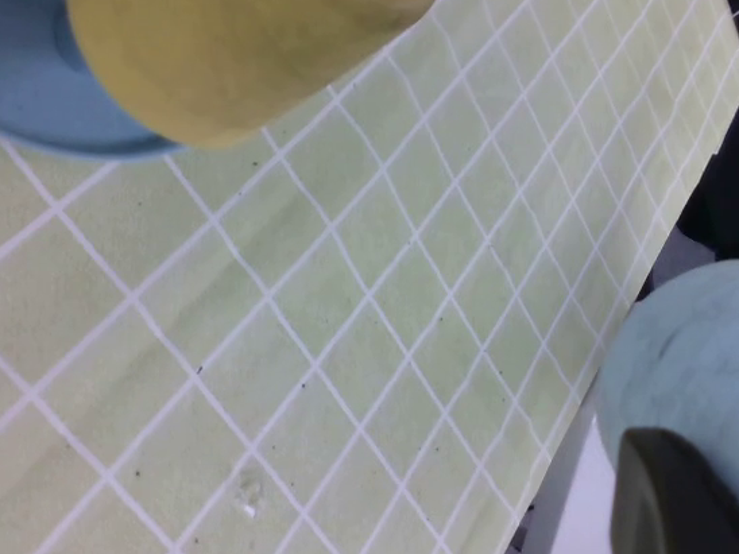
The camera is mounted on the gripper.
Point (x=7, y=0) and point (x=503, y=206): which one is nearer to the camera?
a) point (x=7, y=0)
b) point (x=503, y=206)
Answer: a
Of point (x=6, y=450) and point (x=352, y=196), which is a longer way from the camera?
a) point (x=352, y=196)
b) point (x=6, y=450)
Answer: a
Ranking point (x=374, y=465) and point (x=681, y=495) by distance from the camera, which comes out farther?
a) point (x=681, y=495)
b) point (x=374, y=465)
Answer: b
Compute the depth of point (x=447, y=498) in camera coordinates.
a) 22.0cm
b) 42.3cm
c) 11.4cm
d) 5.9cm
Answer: b
